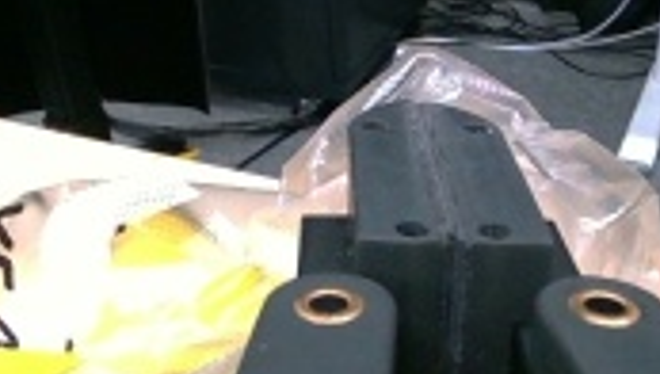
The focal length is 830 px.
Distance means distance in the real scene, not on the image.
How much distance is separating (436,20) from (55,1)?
104.7 cm

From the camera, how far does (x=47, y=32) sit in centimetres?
156.9

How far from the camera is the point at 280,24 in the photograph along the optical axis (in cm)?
165.2

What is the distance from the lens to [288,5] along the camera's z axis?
1621 millimetres

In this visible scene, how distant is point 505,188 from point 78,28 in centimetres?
163.8

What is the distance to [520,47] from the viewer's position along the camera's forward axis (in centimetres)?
205.8

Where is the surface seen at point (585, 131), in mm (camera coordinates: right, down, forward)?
(543, -119, 1745)

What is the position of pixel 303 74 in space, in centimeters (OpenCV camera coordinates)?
(-5.4, -23.6, 171.8)

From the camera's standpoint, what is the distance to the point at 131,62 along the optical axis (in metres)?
1.686

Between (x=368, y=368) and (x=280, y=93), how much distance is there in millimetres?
1707

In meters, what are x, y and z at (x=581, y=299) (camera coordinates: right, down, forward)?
(0.022, 0.010, 0.074)

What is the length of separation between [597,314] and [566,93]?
189.1 centimetres

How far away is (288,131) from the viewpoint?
1770 millimetres

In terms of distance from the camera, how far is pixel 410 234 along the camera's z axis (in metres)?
0.085

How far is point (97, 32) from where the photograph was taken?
1.653 m

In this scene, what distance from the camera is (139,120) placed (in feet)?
5.894
